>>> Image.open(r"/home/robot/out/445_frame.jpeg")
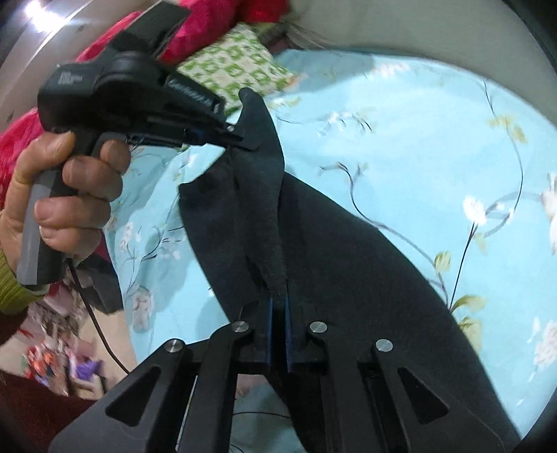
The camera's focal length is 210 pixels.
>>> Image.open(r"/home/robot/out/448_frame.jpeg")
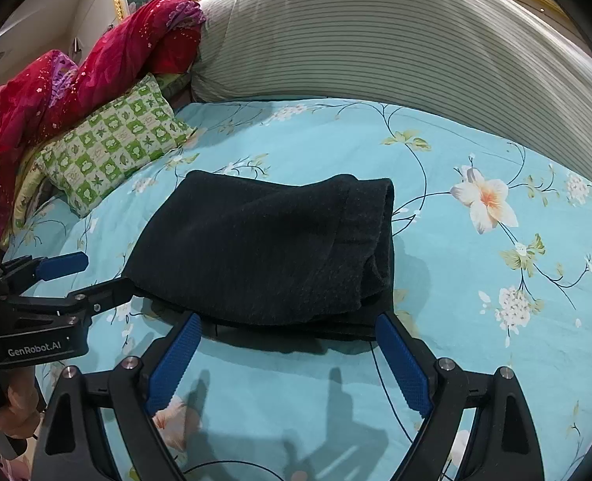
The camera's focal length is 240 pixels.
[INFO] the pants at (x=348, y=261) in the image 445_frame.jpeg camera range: 15 cm
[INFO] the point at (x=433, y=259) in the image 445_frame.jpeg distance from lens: 13 cm
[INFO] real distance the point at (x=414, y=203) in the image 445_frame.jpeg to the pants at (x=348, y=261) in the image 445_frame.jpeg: 9 cm
